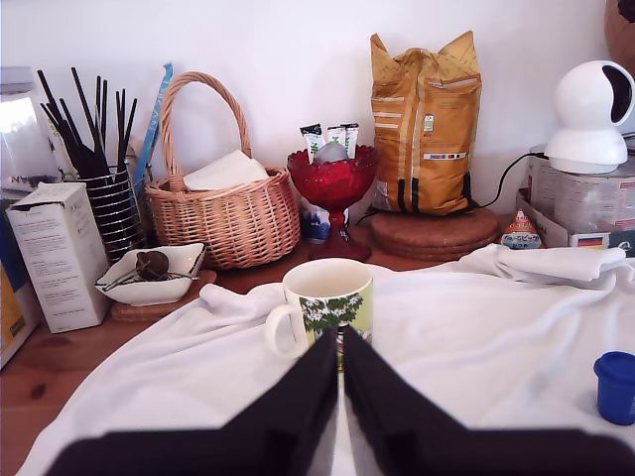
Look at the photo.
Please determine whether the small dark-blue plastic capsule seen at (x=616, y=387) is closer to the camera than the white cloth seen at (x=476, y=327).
yes

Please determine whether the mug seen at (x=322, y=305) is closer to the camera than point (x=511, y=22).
yes

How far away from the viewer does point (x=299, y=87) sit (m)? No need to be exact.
approximately 0.76 m

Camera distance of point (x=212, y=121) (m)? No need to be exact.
approximately 0.81 m

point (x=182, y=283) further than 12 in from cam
yes

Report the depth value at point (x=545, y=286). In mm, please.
approximately 524 mm

